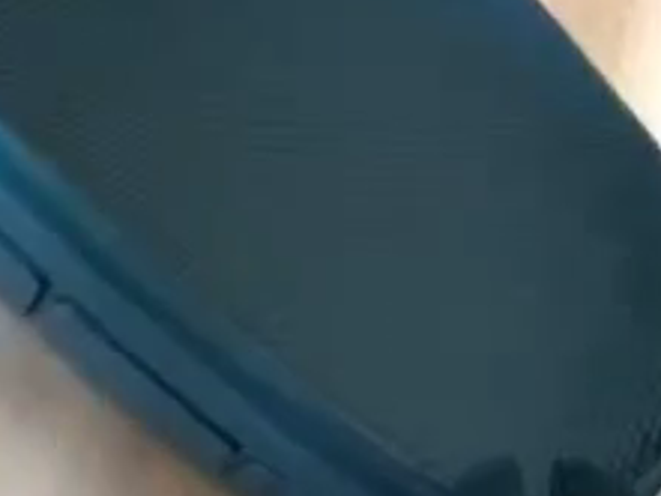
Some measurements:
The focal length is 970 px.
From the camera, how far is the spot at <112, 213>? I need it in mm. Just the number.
129
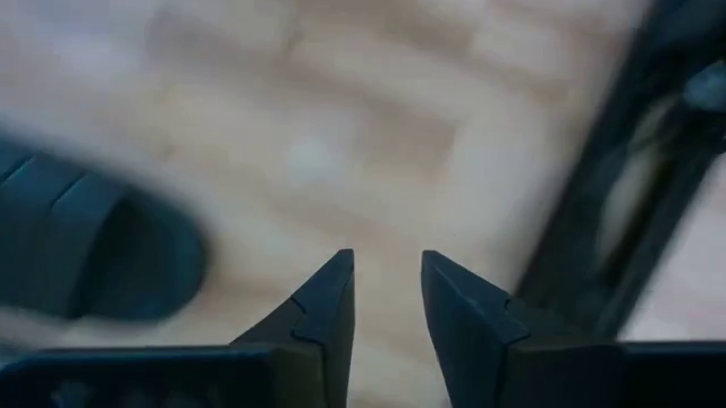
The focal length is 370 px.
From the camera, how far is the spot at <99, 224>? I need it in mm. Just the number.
253
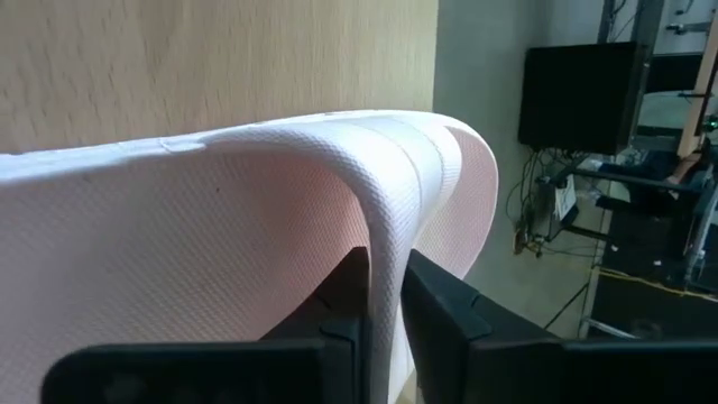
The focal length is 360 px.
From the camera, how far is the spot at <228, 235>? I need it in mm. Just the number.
145
